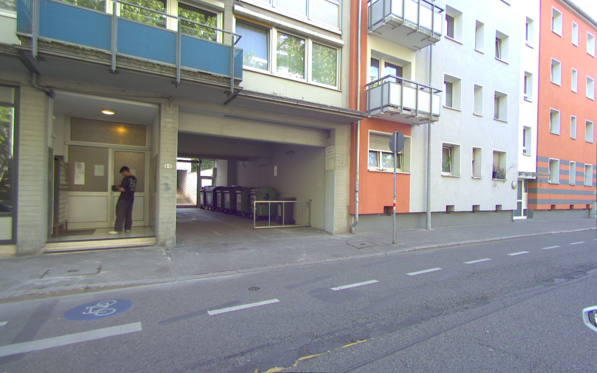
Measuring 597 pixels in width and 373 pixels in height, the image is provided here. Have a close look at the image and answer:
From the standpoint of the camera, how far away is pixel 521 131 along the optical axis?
54.6ft

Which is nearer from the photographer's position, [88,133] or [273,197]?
[88,133]

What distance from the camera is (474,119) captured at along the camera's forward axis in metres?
13.8

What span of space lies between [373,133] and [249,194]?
243 inches

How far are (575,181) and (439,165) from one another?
542 inches

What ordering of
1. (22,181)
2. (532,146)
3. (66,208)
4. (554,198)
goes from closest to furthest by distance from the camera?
(22,181), (66,208), (532,146), (554,198)

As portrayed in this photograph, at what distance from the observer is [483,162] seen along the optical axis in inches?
559

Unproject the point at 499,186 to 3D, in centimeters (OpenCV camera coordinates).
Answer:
(971, -12, 1498)

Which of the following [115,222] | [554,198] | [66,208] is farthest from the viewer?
[554,198]

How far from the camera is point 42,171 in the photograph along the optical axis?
6429mm

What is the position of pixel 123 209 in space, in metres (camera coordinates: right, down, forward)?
(-4.68, 0.52, 8.07)

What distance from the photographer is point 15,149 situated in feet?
19.9

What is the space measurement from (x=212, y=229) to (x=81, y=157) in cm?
413

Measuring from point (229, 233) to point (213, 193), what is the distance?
31.7ft

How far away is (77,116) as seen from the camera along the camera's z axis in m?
8.64

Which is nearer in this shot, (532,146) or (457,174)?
(457,174)

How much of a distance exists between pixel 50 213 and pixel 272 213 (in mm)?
7967

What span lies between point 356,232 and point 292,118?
4.05 m

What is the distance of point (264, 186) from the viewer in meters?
13.3

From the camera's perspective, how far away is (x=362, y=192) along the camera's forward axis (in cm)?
1048

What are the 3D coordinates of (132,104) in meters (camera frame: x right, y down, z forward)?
(-4.19, -2.01, 7.61)

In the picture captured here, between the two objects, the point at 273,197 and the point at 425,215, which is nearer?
the point at 425,215

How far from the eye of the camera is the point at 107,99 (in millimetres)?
7131
